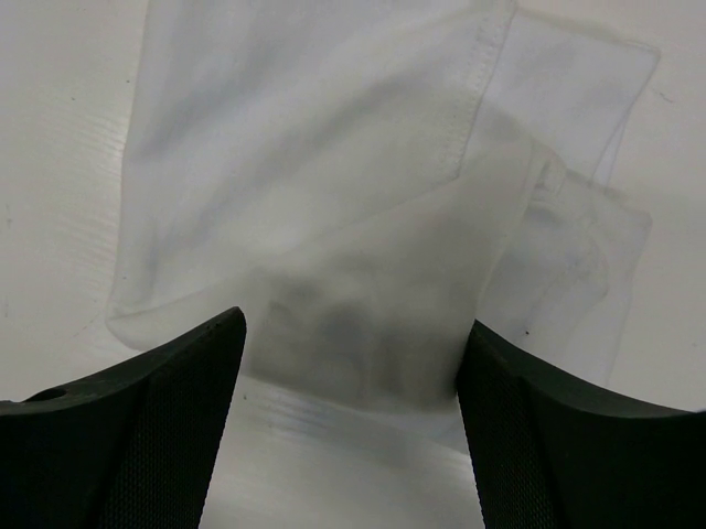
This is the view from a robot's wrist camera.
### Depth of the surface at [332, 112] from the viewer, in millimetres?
about 183 mm

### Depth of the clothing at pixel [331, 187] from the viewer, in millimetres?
about 187 mm

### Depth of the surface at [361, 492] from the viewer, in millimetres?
about 206 mm

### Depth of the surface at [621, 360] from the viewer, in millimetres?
about 204 mm

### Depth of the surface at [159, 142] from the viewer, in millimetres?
about 173 mm

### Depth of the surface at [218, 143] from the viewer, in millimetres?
about 178 mm

